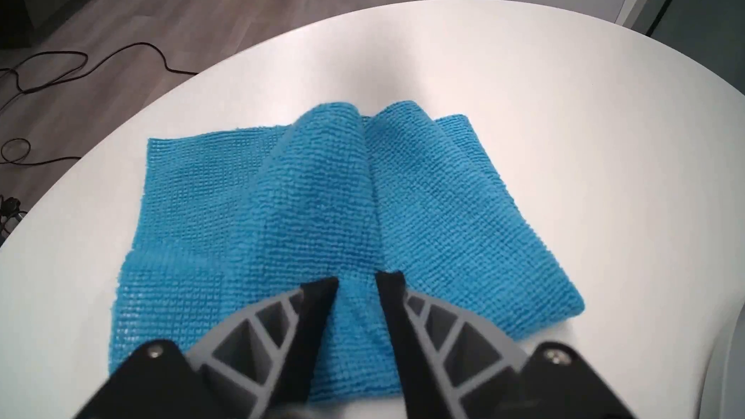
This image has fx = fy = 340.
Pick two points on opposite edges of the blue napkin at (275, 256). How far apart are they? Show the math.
True size ≈ 15.4 cm
Endpoints: (121, 271), (534, 233)
Size in pixels = sqrt((534 - 121)^2 + (271 - 233)^2) = 415 px
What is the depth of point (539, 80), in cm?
24.2
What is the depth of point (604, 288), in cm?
13.9
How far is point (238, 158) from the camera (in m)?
0.151
